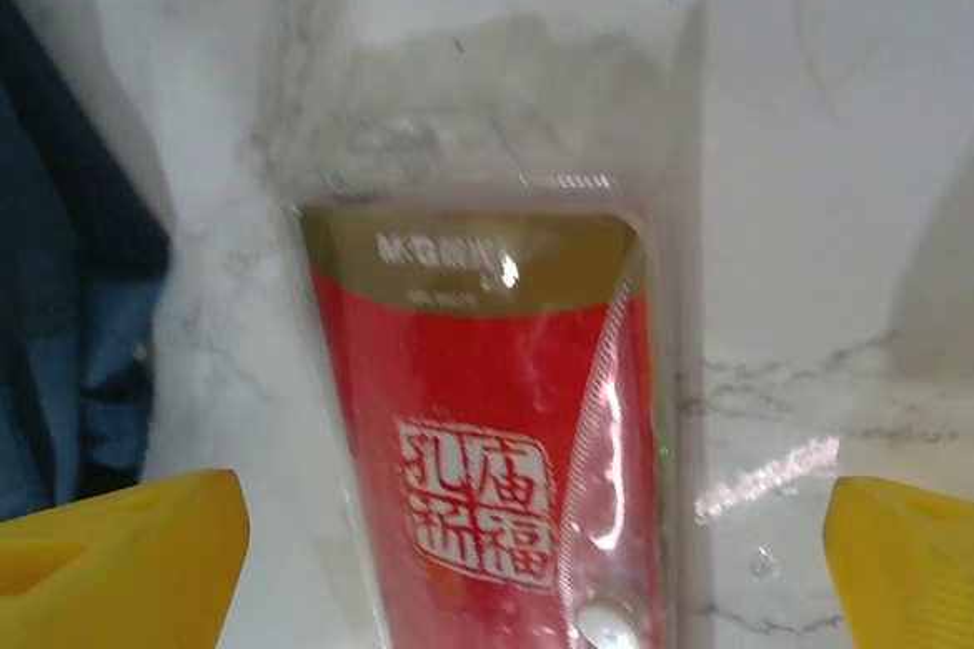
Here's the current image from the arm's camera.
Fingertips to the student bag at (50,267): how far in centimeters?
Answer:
The student bag at (50,267) is 13.8 cm away.
